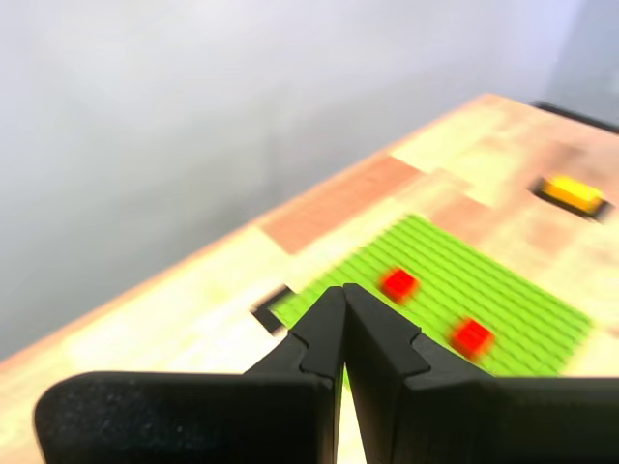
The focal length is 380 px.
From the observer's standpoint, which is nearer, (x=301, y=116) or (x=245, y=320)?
(x=245, y=320)

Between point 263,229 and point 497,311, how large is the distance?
12.37 inches

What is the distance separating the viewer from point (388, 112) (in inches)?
58.69

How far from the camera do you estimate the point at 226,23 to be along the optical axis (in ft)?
2.991

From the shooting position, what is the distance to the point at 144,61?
831mm

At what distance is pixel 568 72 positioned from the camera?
7.342 ft

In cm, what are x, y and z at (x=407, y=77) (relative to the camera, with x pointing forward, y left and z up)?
(145.8, -38.8, 59.1)

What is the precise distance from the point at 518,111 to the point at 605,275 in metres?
0.448

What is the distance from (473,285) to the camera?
45.2cm

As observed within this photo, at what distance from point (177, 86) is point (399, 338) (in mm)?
972

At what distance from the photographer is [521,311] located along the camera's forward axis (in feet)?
1.395

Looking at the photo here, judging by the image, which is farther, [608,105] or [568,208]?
[608,105]

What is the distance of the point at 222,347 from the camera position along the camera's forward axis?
0.409 metres

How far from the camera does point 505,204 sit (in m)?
0.563

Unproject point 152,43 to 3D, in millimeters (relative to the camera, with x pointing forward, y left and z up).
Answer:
(824, 337, 409)

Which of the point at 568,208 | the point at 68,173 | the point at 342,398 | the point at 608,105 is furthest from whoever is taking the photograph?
the point at 608,105

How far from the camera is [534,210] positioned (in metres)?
0.551

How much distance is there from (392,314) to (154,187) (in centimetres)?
102.1

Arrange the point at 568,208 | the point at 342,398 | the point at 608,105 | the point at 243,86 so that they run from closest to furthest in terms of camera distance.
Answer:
the point at 342,398 → the point at 568,208 → the point at 243,86 → the point at 608,105

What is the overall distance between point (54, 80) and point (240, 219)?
2.141 feet

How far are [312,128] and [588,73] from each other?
1.929m

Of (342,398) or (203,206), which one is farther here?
(203,206)

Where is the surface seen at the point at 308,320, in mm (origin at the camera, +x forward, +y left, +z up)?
(79, 0, -19)
